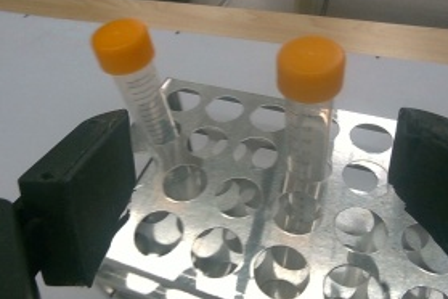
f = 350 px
Input: If the orange-capped tube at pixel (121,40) were shoved straight toward the orange cap at pixel (312,57), which way would it slide in the camera's view, right or left?
Output: right
Input: When the wrist drifts left in the image from above the orange cap at pixel (312,57), is it going toward or away from the orange-capped tube?
Output: toward
